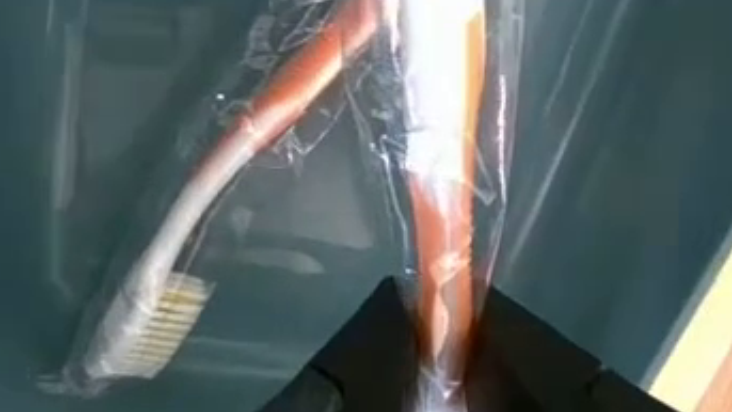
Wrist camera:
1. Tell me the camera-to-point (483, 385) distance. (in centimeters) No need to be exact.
9 cm
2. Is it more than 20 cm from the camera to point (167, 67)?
no
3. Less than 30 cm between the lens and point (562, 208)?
yes
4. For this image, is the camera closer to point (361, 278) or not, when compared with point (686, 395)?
yes
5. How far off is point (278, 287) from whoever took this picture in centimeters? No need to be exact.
18 cm
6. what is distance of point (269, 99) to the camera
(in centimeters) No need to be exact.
15 cm
